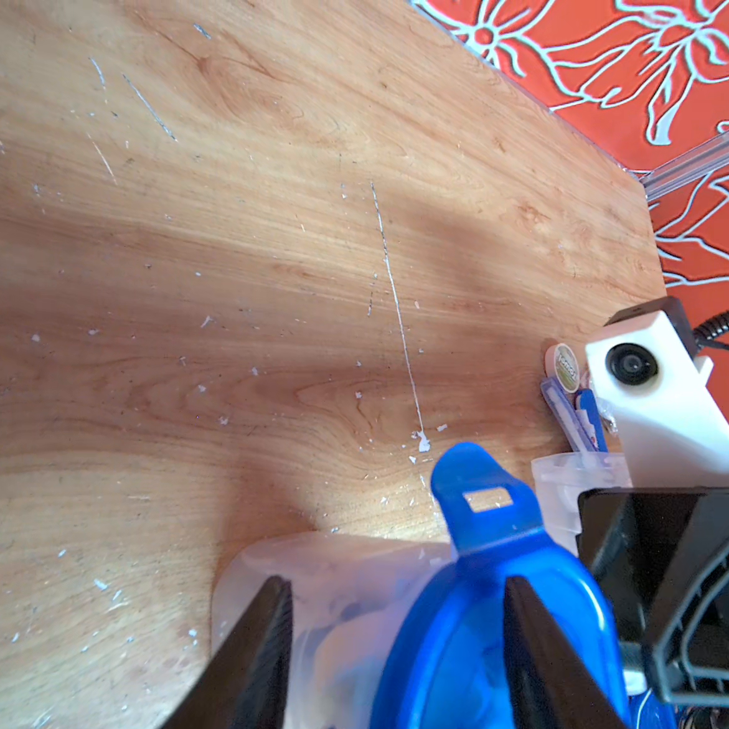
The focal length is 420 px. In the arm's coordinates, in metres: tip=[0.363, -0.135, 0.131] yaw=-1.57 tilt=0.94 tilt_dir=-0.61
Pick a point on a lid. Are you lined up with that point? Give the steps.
Lid: at (451, 646)
Where the gripper would land if lowered vertically: (401, 598)
Offset right in the picture ≈ 0.007 m
Offset up in the picture ≈ -0.008 m
Picture right, in the arm's axes = (cos(yaw), sin(yaw)) = (cos(-1.57), sin(-1.57)) = (0.001, -1.000)
Picture up, in the arm's axes = (-sin(yaw), cos(yaw)) = (1.000, 0.001)
Move = offset right × picture right + offset up × picture up = 0.007 × (0.001, -1.000) + (-0.008) × (1.000, 0.001) = (-0.008, -0.007) m
New position = tip + move = (0.363, -0.135) + (-0.008, -0.007) = (0.355, -0.142) m
Distance to move = √((-0.008)² + (-0.007)²) = 0.011 m
Lined up (within 0.02 m)? 0.011 < 0.02, so yes
